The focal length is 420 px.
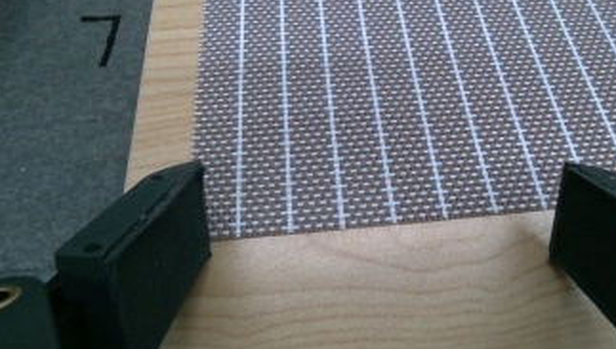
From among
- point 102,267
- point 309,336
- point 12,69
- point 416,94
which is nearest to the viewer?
point 102,267

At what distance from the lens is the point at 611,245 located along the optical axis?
0.226ft

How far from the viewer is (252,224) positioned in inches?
4.16

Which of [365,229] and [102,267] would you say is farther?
[365,229]

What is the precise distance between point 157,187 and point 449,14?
10.4cm

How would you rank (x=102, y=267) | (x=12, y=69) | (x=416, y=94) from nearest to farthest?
(x=102, y=267) < (x=416, y=94) < (x=12, y=69)

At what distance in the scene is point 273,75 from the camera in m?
0.124

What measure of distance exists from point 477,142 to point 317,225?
4.9 centimetres

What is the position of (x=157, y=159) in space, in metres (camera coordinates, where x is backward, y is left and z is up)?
(-0.117, 0.041, 0.004)

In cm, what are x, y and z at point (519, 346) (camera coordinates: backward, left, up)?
(-8.8, -4.7, -3.8)

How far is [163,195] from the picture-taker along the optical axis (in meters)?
0.079

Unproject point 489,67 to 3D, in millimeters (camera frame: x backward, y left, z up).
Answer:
(-120, -55, 32)

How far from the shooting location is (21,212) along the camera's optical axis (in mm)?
769

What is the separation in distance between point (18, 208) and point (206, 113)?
81.3cm

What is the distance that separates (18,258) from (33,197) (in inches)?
4.32

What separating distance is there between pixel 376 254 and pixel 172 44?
91mm

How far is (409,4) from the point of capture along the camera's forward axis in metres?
0.133

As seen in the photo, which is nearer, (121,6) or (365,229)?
(365,229)

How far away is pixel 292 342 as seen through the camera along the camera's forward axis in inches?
3.66

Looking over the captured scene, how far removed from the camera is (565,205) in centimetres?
8.1

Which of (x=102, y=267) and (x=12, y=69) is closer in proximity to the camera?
(x=102, y=267)

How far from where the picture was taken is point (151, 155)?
0.117m

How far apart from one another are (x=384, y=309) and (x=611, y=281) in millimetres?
45
